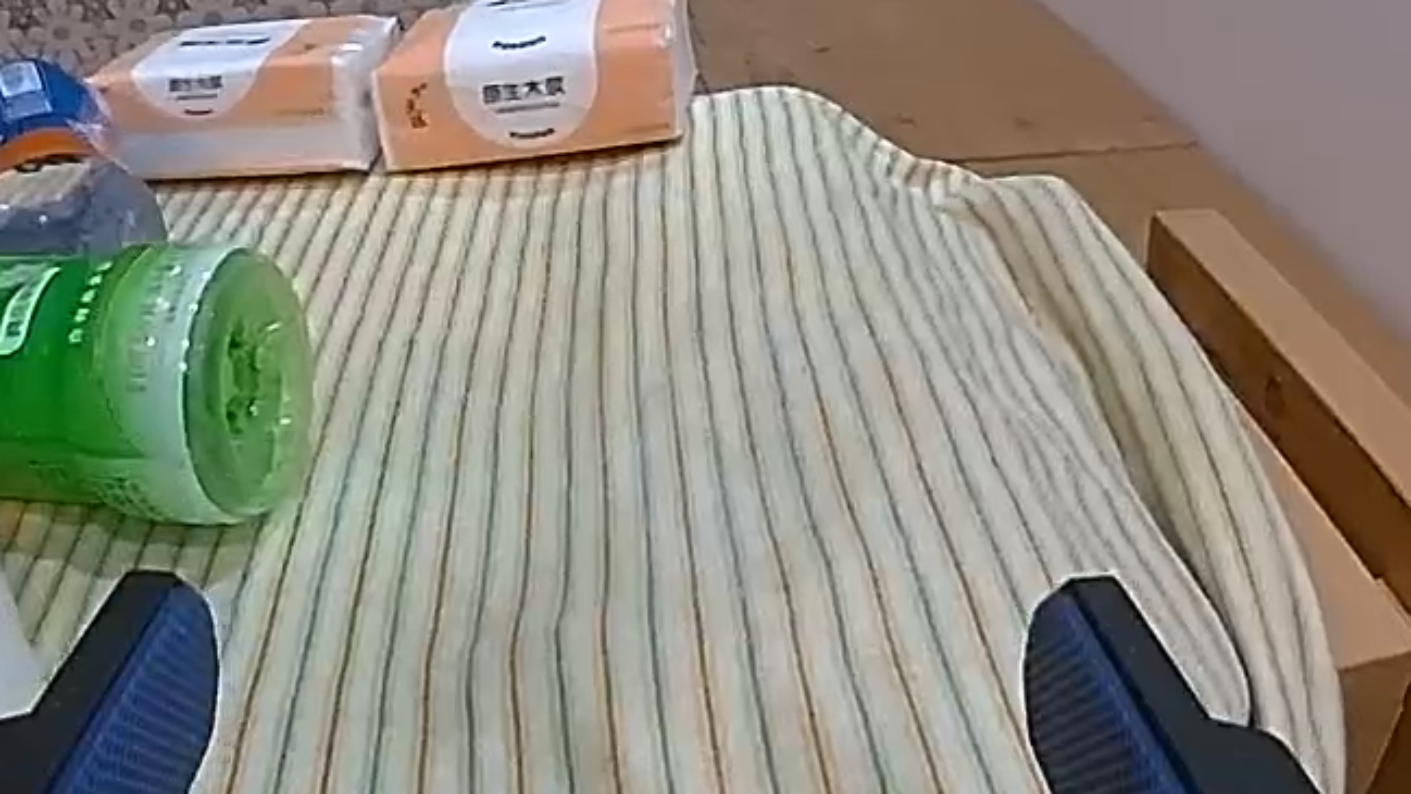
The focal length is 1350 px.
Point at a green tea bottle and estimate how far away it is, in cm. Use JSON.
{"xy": [144, 381], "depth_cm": 28.1}
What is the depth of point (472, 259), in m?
0.445
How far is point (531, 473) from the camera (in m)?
0.334
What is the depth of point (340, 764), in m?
0.247
